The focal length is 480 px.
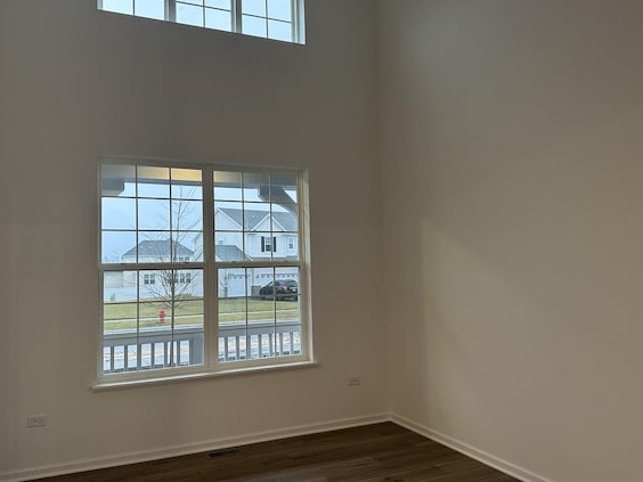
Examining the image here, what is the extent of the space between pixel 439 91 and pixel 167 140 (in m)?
2.24

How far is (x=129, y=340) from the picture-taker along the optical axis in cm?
372

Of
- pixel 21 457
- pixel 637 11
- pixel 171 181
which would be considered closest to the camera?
pixel 637 11

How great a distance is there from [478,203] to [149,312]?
2659 mm

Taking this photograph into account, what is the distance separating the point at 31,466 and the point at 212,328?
5.04ft

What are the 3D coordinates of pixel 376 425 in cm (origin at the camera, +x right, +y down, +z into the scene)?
(49, 165, 436)

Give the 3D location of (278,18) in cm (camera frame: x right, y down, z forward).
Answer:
(-40, -206, 442)

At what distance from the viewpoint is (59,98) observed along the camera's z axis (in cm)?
350

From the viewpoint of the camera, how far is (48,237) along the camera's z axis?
3424mm

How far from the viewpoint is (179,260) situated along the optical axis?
3.92 m

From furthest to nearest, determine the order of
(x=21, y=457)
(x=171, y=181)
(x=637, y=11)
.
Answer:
(x=171, y=181) > (x=21, y=457) > (x=637, y=11)

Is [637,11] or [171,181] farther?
[171,181]

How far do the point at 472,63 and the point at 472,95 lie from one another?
0.24 m

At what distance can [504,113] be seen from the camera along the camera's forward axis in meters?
3.35

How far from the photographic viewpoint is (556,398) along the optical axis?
2997mm

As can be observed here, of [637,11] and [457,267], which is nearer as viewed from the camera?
[637,11]

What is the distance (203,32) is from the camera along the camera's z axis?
397 cm

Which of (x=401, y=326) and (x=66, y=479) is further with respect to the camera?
(x=401, y=326)

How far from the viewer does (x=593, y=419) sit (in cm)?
280

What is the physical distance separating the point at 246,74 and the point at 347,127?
1.04 m

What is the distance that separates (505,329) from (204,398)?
2.33 meters

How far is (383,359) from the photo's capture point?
4.56 m

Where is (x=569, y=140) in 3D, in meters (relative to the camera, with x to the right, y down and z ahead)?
(1.48, -0.60, 2.91)
